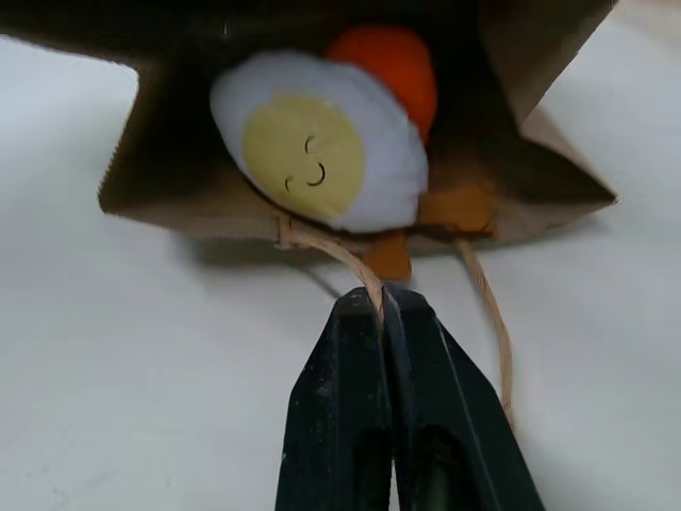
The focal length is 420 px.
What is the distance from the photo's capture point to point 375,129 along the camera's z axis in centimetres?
15.4

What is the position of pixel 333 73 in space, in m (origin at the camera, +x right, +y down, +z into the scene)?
(0.000, -0.064, 0.152)

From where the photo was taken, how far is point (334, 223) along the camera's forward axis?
0.164 meters

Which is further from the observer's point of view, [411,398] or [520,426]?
[520,426]

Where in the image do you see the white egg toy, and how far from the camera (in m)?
[317, 141], 0.155 m

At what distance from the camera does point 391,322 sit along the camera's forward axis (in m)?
0.080

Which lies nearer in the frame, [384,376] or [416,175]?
[384,376]

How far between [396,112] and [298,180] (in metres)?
0.044

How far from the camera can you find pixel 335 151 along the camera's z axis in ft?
0.508

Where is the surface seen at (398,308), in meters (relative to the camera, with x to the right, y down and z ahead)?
(0.012, 0.011, 0.080)

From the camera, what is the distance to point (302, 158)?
157 mm

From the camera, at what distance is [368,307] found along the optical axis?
8.2 centimetres

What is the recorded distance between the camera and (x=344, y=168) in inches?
6.15

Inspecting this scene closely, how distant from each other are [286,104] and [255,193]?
41 millimetres

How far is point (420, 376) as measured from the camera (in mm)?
65

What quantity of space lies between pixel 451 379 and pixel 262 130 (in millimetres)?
121

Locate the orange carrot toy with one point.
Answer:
(397, 62)
